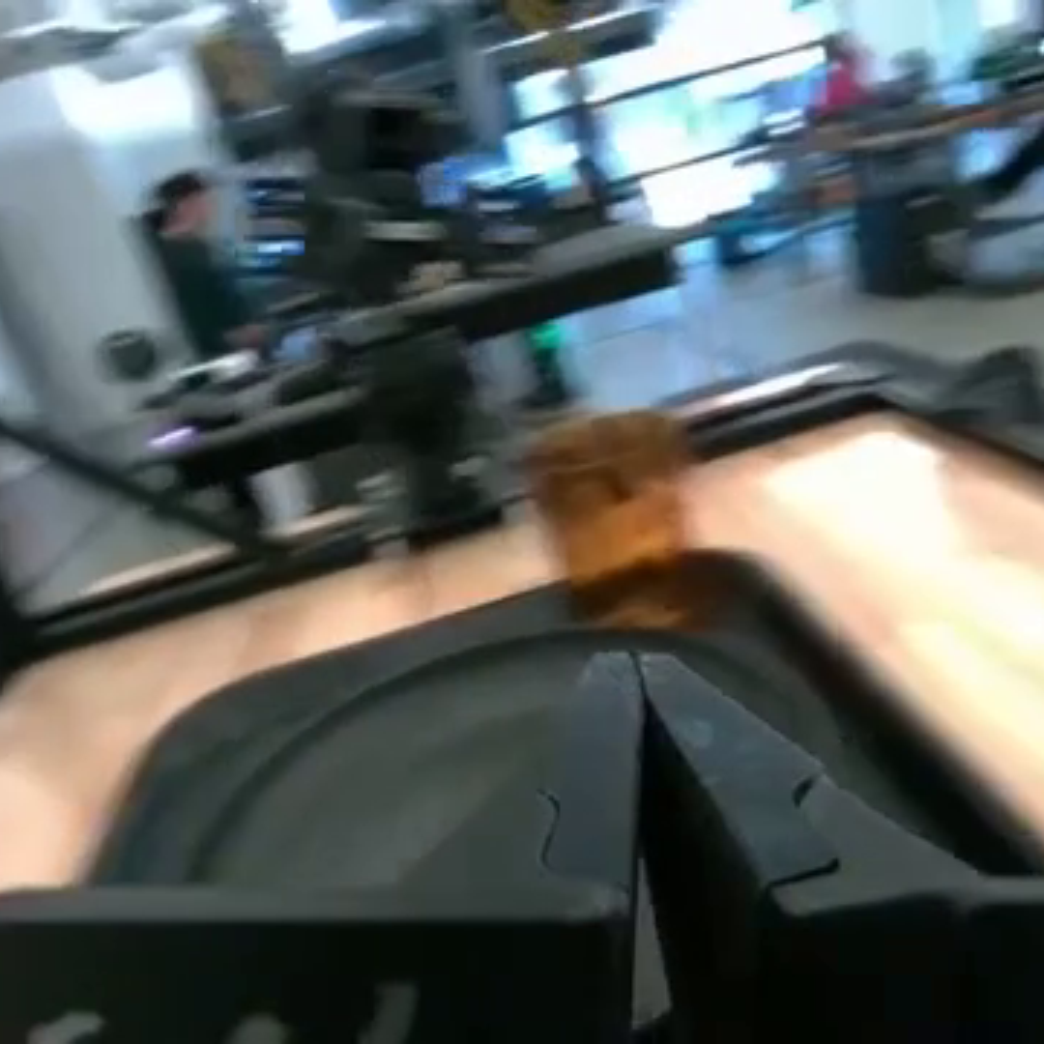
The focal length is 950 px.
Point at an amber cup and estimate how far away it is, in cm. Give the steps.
Location: (607, 462)
Edge pixels: (546, 525), (685, 517)
Size in the image = √((685 − 546)² + (525 − 517)²) = 139 px
True size ≈ 7.5 cm
Distance from the camera = focal length × true size / size in the image = 950 × 7.5 / 139 = 51.3 cm
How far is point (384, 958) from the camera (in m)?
0.035
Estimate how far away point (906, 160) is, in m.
4.912
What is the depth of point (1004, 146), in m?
4.741
